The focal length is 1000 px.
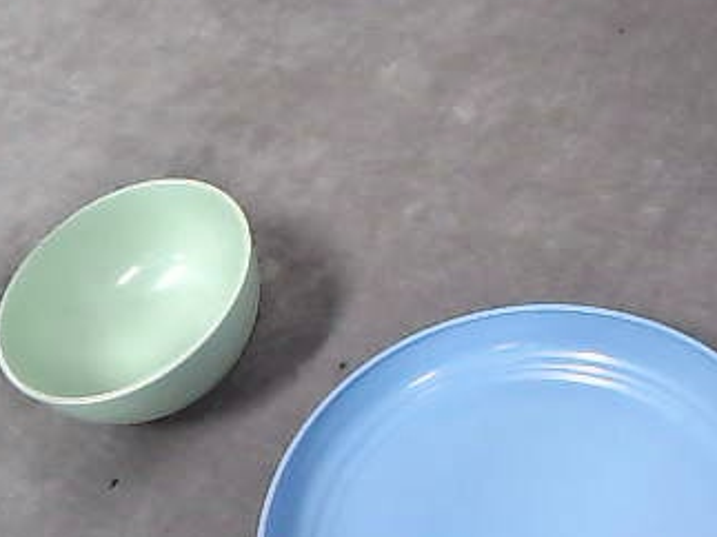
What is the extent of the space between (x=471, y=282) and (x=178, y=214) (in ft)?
0.507

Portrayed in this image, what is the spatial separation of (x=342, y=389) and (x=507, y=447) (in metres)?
0.070

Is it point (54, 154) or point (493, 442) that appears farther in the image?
point (54, 154)

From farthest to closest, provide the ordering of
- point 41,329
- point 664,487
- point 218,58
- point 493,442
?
1. point 218,58
2. point 41,329
3. point 493,442
4. point 664,487

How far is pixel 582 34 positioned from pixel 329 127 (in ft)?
0.471

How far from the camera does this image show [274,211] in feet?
1.803

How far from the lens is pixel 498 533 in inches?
14.94

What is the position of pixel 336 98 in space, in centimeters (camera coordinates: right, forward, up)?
(-1.3, 59.6, 9.9)

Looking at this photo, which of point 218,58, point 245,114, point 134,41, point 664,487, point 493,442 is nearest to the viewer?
point 664,487

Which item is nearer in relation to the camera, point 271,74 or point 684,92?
point 684,92

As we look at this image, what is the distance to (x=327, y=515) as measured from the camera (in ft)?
1.310

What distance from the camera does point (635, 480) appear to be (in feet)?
1.245

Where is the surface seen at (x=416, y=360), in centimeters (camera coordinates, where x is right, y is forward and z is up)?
(2.4, 42.4, -3.9)

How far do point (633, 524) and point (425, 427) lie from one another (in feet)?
0.298

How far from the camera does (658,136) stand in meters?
0.496

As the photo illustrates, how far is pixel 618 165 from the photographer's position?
492mm

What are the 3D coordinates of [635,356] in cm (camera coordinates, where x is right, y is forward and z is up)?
(10.8, 39.9, -3.5)

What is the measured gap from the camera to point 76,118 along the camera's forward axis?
0.671 meters

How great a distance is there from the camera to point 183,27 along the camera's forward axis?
70.0cm

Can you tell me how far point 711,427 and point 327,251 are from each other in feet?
0.692

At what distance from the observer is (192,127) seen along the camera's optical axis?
0.623 meters

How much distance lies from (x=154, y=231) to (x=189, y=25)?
0.749 ft
